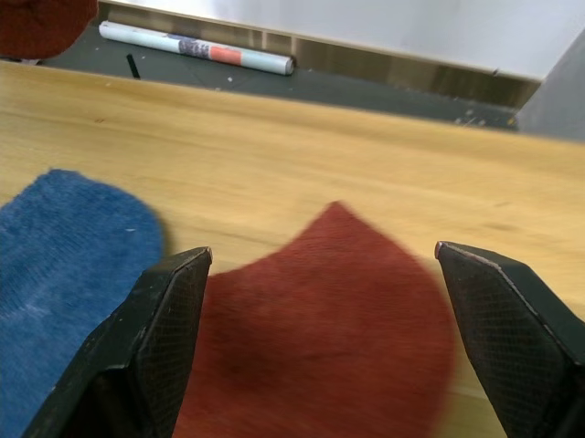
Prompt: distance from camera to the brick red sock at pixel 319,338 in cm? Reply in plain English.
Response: The camera is 11.0 centimeters from the brick red sock at pixel 319,338.

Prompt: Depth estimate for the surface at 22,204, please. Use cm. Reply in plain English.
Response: Around 13.5 centimeters.

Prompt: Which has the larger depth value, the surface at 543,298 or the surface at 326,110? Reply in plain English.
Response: The surface at 326,110, by depth.

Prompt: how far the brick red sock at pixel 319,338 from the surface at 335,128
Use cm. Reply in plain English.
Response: Roughly 9.4 centimeters in a straight line.

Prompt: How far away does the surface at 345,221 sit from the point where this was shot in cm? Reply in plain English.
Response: Around 13.6 centimeters.

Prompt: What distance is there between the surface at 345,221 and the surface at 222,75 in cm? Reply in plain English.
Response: roughly 91.7 centimeters

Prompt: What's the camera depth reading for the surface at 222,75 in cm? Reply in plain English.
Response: 94.2 centimeters from the camera.

